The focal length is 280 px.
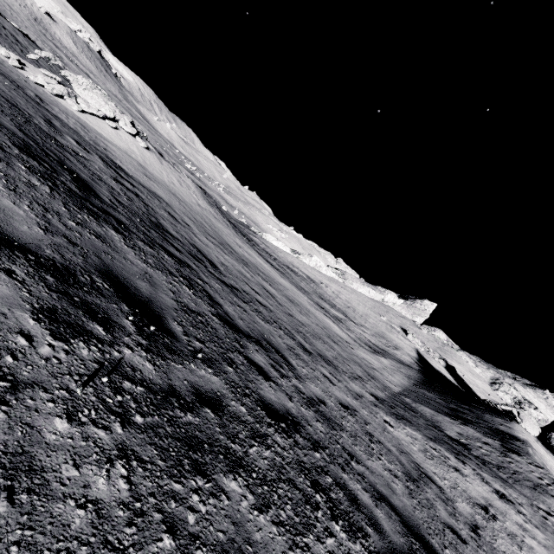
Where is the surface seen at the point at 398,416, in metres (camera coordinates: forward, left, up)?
(10.36, -4.55, -5.23)

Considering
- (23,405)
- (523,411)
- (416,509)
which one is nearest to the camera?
(23,405)

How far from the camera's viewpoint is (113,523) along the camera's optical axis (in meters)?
1.44

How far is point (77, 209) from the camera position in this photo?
13.8 ft

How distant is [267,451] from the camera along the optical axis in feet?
10.0

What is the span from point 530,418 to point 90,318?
28.7m

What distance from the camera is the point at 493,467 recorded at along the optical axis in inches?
465

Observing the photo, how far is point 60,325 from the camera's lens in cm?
219

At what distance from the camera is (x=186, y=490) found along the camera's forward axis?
75.4 inches

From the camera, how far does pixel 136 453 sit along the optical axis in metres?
1.84

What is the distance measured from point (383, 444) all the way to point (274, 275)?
39.1ft

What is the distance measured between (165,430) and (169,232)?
694 centimetres

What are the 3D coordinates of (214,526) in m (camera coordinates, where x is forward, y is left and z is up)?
(1.86, 0.42, -1.68)

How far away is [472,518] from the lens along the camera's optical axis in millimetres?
7594

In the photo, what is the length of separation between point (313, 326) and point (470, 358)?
1629 inches

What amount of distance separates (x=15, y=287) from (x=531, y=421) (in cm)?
2897

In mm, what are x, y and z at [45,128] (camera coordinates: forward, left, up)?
(7359, 6152, 3944)

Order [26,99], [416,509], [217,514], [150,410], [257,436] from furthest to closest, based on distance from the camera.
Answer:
[26,99] > [416,509] > [257,436] > [150,410] > [217,514]

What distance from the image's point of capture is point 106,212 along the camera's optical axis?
520cm

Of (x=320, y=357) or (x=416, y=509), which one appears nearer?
(x=416, y=509)

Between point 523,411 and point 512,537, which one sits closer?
point 512,537

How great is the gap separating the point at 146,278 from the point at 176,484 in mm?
3008
